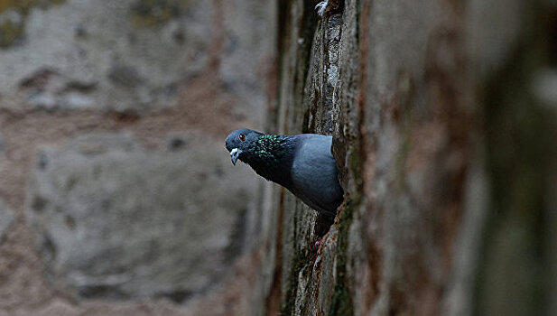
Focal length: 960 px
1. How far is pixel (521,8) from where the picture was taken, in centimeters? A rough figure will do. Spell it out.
Eighty-three centimetres.
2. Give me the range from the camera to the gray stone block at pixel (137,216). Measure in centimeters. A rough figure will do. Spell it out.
One hundred sixty-seven centimetres.
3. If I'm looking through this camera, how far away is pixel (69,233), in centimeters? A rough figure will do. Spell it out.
One hundred sixty-five centimetres.
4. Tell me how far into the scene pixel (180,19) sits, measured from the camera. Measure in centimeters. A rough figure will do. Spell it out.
One hundred sixty-nine centimetres.
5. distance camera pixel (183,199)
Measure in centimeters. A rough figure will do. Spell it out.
One hundred seventy centimetres.
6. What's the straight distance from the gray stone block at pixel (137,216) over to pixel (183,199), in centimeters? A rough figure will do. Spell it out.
Nine centimetres.
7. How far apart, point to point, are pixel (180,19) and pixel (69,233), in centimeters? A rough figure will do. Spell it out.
Forty-two centimetres.
